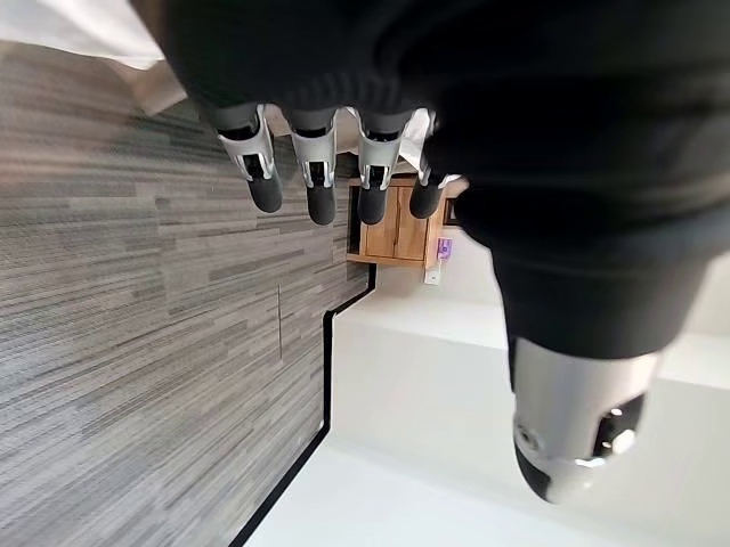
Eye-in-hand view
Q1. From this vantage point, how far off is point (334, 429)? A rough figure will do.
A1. 1783 millimeters.

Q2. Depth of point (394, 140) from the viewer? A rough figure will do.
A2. 139 millimeters.

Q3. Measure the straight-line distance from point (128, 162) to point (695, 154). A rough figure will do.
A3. 861 millimeters.

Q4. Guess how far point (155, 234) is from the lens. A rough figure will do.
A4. 780 millimeters.

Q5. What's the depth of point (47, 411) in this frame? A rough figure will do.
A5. 642 millimeters.

